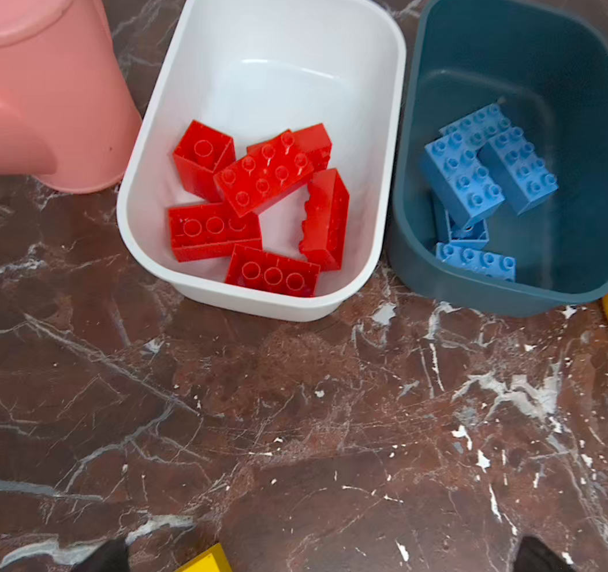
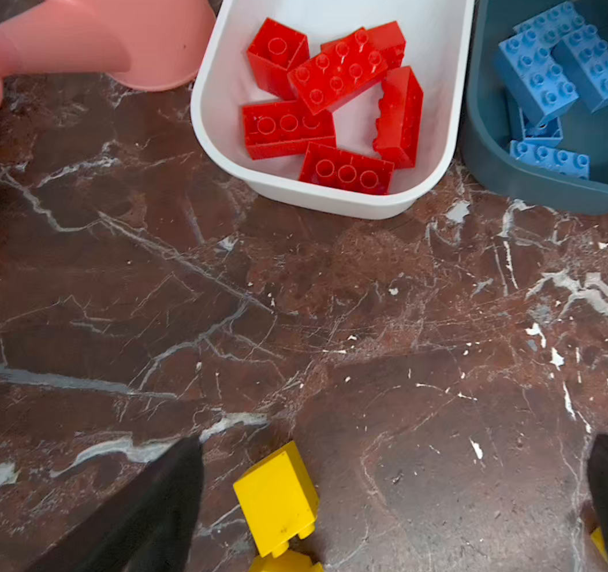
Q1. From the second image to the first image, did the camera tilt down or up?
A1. Up

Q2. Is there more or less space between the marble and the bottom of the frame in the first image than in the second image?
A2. Less

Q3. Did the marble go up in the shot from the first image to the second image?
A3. Yes

